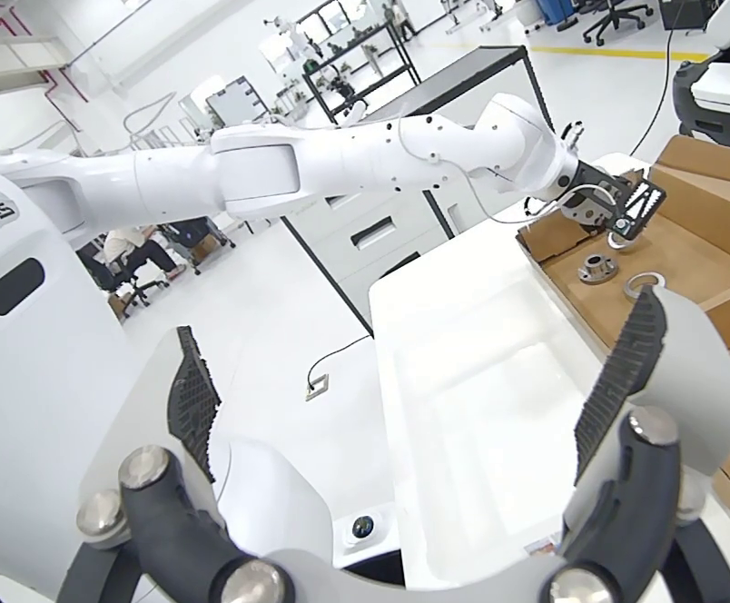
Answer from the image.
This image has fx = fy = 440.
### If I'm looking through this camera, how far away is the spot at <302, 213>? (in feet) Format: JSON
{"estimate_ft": 3.8}

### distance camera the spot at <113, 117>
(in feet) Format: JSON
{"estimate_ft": 21.2}

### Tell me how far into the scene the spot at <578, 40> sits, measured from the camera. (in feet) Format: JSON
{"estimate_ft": 13.4}

